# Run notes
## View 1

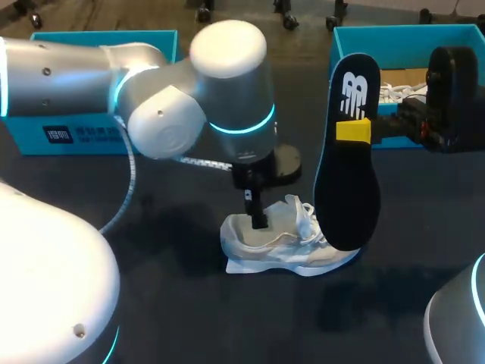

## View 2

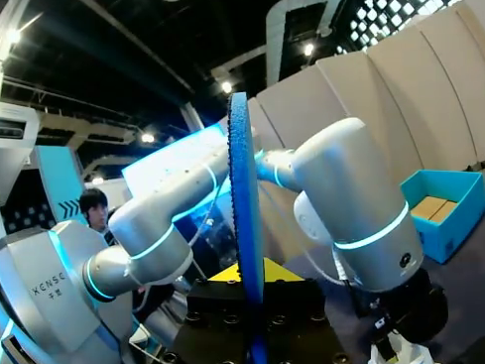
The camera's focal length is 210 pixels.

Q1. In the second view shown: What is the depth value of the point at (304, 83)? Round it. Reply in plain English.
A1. 6 ft or so.

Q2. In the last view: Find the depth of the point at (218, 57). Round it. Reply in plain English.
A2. Looks like 14 ft.

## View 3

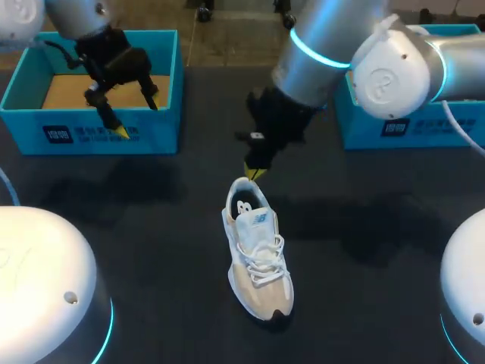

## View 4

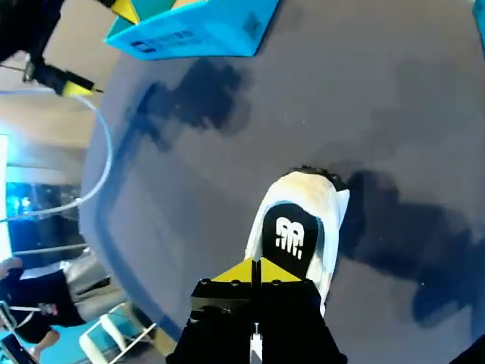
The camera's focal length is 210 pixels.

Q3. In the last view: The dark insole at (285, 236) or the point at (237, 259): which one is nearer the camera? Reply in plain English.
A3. The dark insole at (285, 236) sits closer.

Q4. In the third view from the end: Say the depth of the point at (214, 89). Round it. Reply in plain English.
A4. The camera is 17 ft from the point at (214, 89).

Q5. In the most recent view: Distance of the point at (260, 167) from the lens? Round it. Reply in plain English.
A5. That's 1 ft.

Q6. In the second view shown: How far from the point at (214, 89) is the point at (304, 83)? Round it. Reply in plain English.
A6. Somewhere around 14 ft.

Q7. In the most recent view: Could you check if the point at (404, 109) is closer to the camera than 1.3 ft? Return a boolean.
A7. True

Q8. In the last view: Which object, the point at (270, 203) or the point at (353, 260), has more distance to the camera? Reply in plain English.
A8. My answer is the point at (353, 260).

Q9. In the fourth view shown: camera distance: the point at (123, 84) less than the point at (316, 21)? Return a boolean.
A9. False

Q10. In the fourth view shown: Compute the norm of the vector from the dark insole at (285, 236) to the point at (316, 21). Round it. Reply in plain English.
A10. Around 1 ft.

